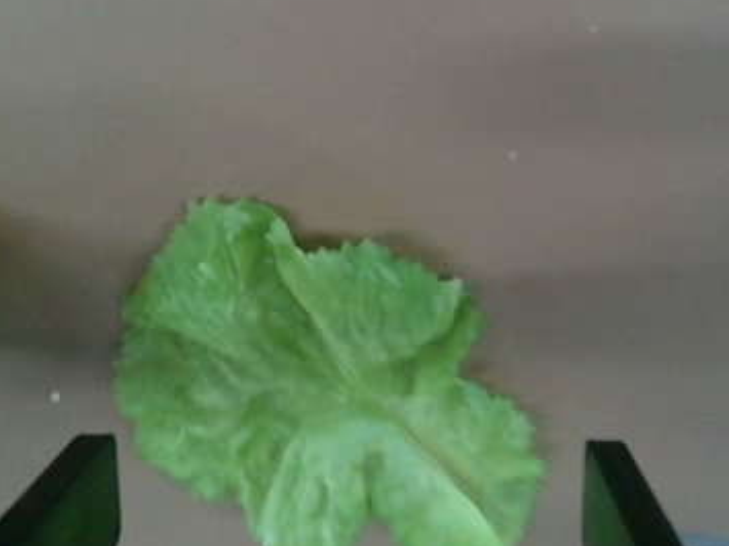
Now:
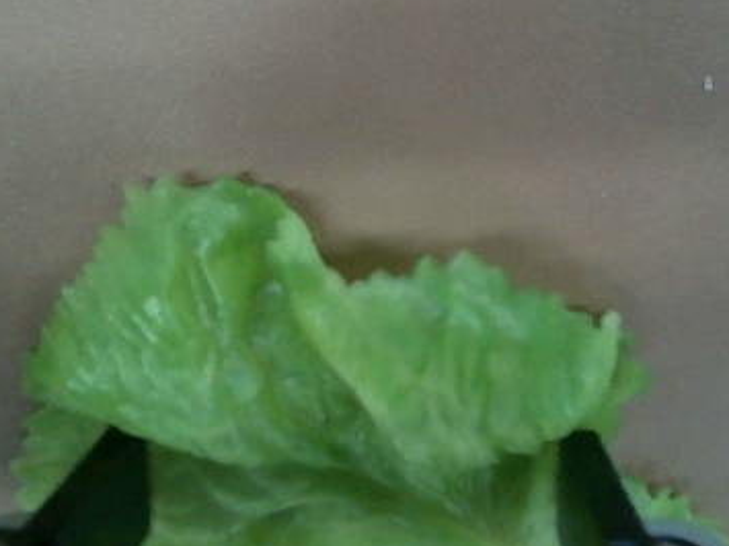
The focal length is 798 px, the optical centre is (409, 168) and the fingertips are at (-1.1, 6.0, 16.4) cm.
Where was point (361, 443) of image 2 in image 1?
[315, 351]
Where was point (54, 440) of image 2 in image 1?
[139, 346]
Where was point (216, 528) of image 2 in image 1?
[231, 399]
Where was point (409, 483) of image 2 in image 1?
[342, 374]
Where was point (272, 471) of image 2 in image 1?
[264, 364]
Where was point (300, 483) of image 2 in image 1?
[280, 372]
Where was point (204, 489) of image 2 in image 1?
[226, 375]
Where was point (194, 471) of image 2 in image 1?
[221, 363]
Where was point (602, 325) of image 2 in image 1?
[449, 281]
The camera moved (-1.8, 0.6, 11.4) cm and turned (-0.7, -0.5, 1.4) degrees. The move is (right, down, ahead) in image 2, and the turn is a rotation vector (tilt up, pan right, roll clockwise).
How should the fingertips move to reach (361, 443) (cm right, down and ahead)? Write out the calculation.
In image 1: (315, 351)
Lens distortion: small
With the camera's turn undone = (315, 351) rotated by (0.7, 0.5, -1.4) degrees = (327, 343)
Disparity in y = 343 - 443 = -100 px
Pixels from centre = 343 - 168 = 175 px
Depth = (focal length * move down - pixels from centre * move ahead) / disparity = (798 * 0.6 - 175 * 11.4) / (-100) = (478.8 - 1995) / (-100) = -1516.2 / (-100) = 15.2 cm
Right of the camera = (x - centre x) * depth / focal length = (361 - 409) * 15.2 / 798 = -0.9 cm
Down from the camera = (y - centre y) * depth / focal length = (443 - 168) * 15.2 / 798 = 5.2 cm
From the fingertips = (right, down, depth) - fingertips = (-0.9, 5.2, 15.2) - (-1.1, 6.0, 16.4) = (0.2, -0.8, -1.2) cm
If I closed now, would that point be between the fingertips? yes
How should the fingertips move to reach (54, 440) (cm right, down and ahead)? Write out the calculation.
In image 1: (139, 346)
Lens distortion: small
With the camera's turn undone = (139, 346) rotated by (0.7, 0.5, -1.4) degrees = (152, 342)
Disparity in x = 152 - 54 = 98 px
Pixels from centre = 152 - 409 = -257 px
Depth = (focal length * move right - pixels from centre * move ahead) / disparity = (798 * (-1.8) - (-257) * 11.4) / 98 = (-1436.4 - (-2929.8)) / 98 = 1493.4 / 98 = 15.2 cm
Right of the camera = (x - centre x) * depth / focal length = (54 - 409) * 15.2 / 798 = -6.8 cm
Down from the camera = (y - centre y) * depth / focal length = (440 - 168) * 15.2 / 798 = 5.2 cm
From the fingertips = (right, down, depth) - fingertips = (-6.8, 5.2, 15.2) - (-1.1, 6.0, 16.4) = (-5.7, -0.8, -1.2) cm
If I closed now, would that point be between the fingertips? no
